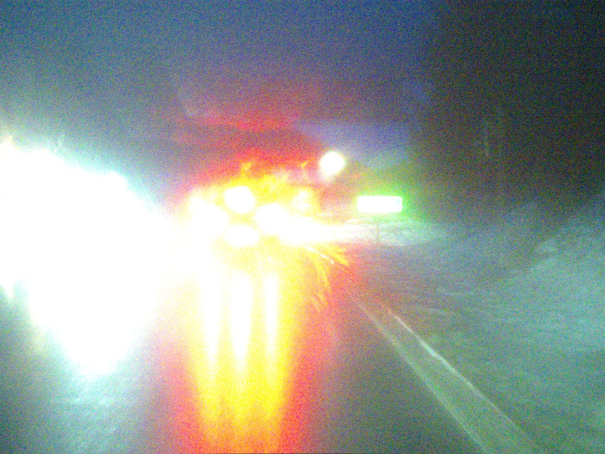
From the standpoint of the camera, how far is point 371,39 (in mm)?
31674

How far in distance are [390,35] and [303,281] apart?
6345mm

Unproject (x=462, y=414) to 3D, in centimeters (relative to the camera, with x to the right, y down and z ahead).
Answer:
(114, 133, 926)

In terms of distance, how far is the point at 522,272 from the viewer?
70.3 ft

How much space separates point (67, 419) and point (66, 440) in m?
0.94

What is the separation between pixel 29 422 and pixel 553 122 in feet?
64.1

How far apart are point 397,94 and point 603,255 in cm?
1296

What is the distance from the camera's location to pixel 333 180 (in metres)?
40.0

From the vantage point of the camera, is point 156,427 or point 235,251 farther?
point 235,251

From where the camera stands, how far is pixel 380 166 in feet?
105

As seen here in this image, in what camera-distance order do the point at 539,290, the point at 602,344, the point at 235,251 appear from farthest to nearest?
the point at 235,251 > the point at 539,290 > the point at 602,344

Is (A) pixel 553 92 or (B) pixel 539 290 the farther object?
(A) pixel 553 92

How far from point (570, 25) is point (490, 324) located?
41.5 feet

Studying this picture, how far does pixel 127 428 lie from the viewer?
28.3 ft

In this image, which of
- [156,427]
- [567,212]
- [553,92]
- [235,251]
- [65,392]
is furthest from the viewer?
[235,251]

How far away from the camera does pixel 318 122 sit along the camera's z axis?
39.9 meters

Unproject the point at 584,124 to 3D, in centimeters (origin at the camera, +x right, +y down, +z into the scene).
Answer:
(526, -190, 2426)

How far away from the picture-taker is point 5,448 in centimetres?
804

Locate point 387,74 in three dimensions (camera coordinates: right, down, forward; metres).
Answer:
(2.07, -3.72, 31.81)

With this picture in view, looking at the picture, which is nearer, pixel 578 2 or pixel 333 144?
pixel 578 2

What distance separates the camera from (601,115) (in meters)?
23.9

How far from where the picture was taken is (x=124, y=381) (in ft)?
35.5

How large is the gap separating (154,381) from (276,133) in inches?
1150
